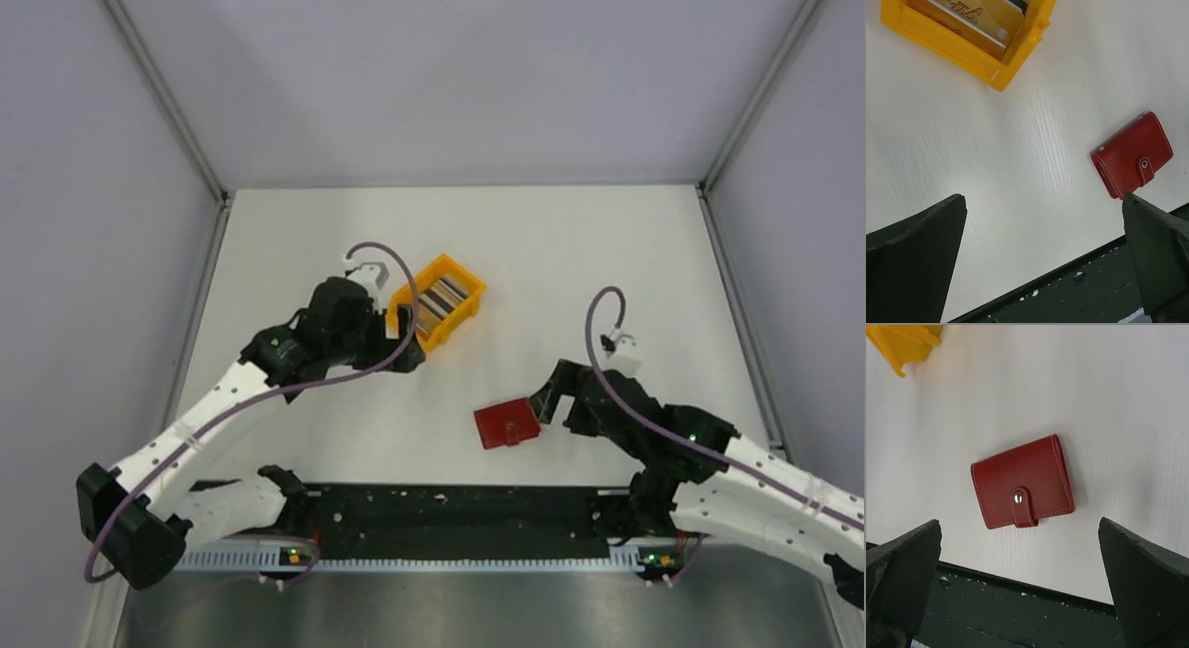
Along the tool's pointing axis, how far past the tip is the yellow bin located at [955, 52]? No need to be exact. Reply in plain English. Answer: 15 centimetres forward.
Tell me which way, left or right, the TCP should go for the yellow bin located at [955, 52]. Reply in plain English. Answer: I'd say left.
